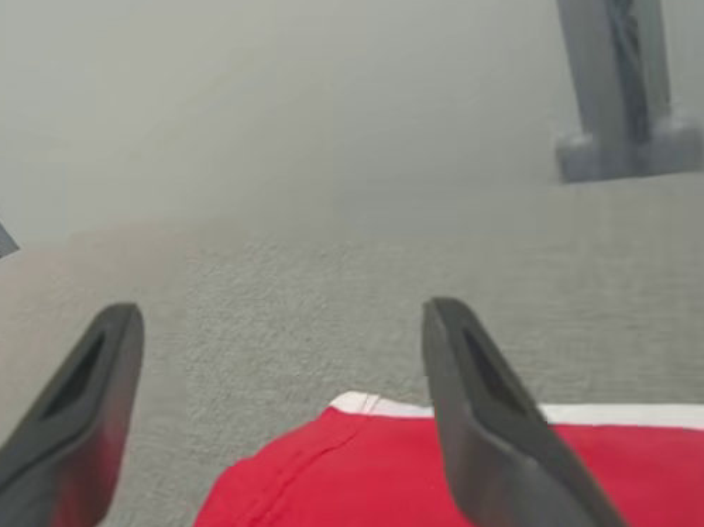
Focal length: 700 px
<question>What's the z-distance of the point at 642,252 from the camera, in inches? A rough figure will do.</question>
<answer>It's about 12 in away.</answer>
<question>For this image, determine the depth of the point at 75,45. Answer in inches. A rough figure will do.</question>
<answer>31 in or so.</answer>
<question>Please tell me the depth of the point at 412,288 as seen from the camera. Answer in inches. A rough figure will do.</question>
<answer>I'd say 13 in.</answer>
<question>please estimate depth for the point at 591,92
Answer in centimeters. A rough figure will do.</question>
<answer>Depth: 62 cm.</answer>
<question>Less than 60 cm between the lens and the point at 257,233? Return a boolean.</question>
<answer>true</answer>
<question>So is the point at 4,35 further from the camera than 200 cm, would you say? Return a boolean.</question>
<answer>false</answer>
